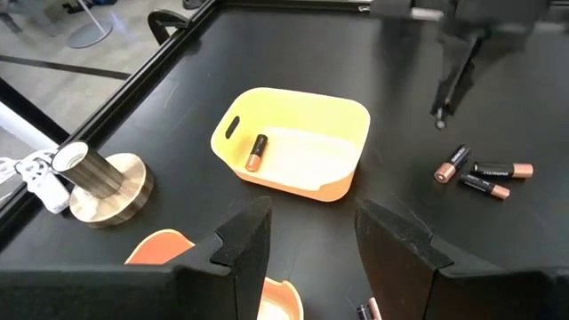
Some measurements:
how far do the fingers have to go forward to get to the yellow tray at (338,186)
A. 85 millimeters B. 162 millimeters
B
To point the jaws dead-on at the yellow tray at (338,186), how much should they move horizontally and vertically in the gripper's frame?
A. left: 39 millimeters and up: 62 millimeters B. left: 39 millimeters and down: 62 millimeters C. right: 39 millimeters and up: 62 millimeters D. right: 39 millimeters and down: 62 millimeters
D
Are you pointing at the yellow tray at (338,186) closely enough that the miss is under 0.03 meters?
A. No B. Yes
A
